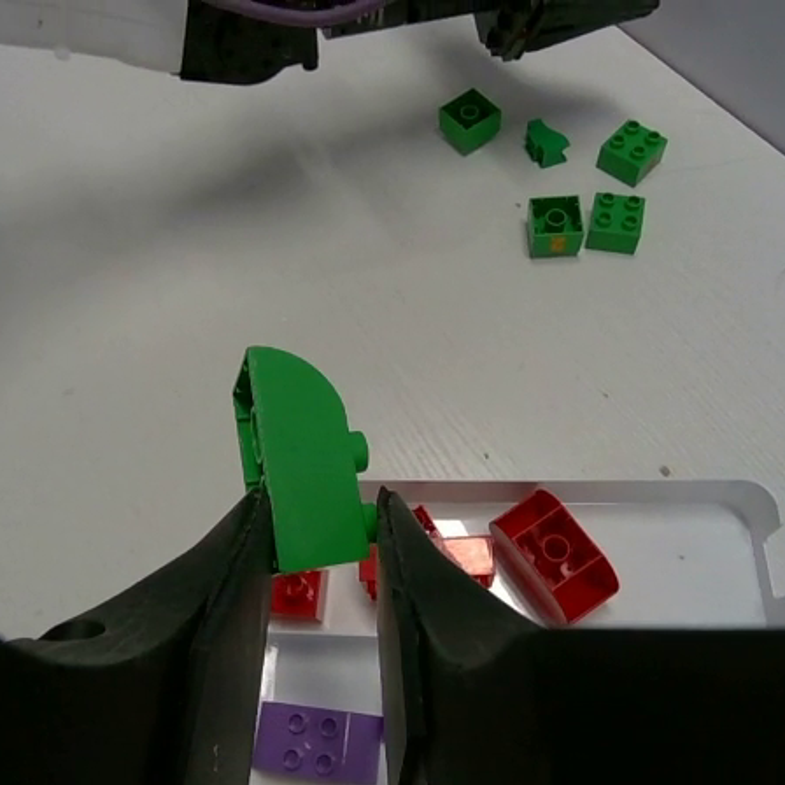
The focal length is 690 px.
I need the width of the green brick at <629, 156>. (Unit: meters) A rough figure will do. 0.04 meters
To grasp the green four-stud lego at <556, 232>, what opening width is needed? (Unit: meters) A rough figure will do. 0.04 meters
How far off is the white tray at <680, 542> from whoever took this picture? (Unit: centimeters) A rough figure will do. 36 centimeters
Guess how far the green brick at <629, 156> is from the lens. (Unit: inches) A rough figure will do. 18 inches
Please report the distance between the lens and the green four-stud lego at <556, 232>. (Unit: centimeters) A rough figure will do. 44 centimeters
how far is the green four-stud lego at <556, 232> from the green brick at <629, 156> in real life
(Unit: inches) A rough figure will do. 3 inches
